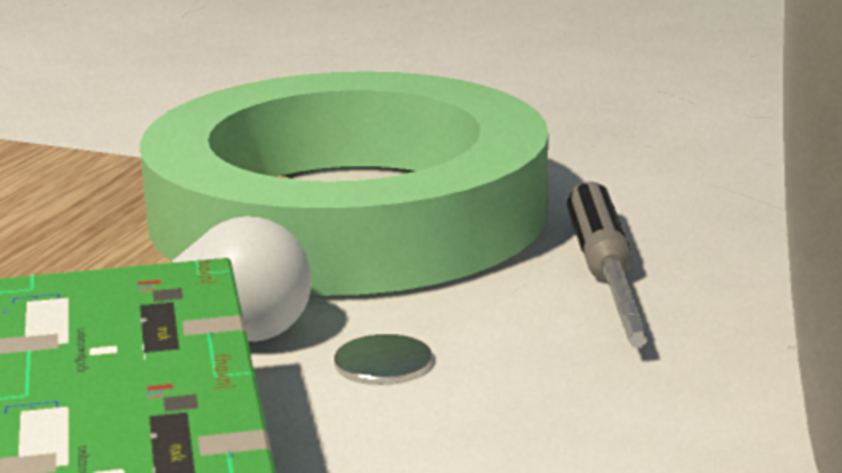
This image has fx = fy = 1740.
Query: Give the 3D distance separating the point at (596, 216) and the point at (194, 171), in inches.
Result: 4.2 inches
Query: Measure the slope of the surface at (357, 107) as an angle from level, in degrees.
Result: 90°
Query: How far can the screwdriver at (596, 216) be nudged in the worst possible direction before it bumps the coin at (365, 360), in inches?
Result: 1.8 inches
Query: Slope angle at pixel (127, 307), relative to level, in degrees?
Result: 0°
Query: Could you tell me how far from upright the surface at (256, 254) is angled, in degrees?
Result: 46°
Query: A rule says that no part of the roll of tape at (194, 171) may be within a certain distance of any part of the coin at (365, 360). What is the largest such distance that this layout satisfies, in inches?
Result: 0.9 inches
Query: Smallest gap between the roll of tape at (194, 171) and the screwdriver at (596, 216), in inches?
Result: 0.2 inches
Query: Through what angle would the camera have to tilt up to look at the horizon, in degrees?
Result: 23°
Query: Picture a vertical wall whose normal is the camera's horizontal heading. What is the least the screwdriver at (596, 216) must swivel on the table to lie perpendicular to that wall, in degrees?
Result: 2°
